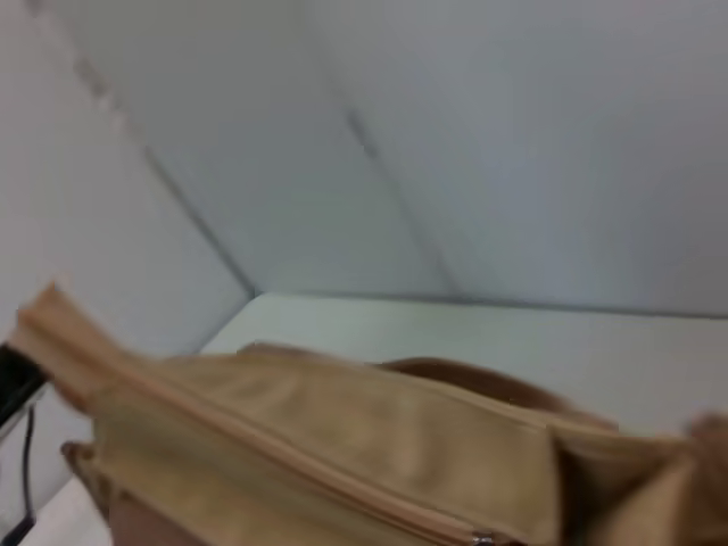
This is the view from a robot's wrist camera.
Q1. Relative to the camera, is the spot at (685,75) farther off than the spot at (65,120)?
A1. No.

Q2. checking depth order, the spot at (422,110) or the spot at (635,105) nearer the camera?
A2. The spot at (635,105).

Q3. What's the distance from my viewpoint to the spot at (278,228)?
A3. 80.3cm.

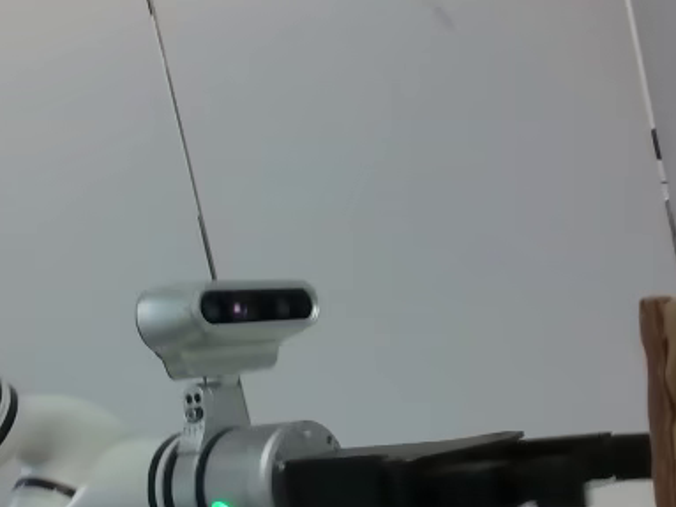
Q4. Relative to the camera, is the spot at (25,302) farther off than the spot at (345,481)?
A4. Yes.

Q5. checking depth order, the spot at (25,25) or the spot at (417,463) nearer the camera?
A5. The spot at (417,463).

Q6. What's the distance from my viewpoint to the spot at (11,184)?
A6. 84.7cm.

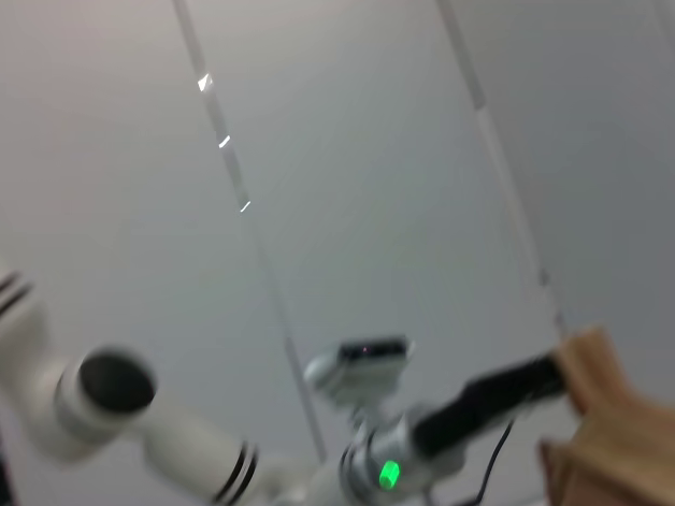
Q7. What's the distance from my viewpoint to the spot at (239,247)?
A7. 93.6cm.

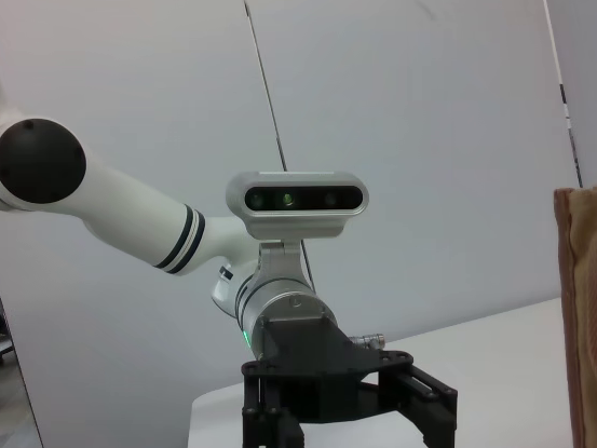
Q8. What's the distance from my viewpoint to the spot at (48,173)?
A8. 48.5cm.

